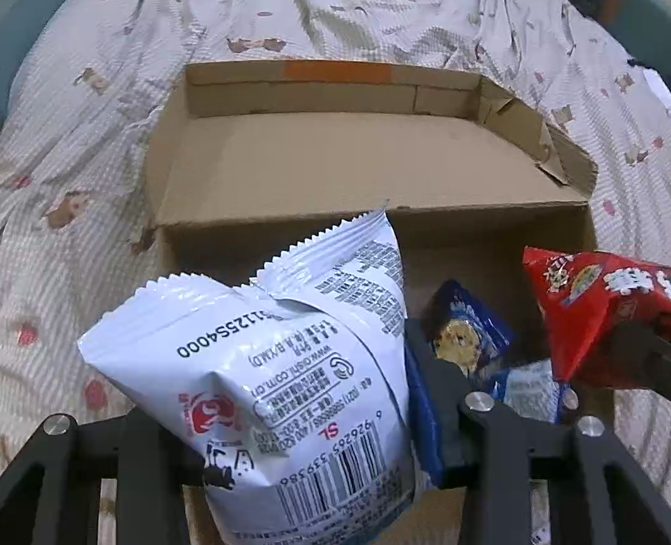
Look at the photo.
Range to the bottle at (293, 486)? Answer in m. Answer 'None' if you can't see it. None
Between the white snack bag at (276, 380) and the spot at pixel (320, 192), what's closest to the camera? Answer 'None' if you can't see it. white snack bag at (276, 380)
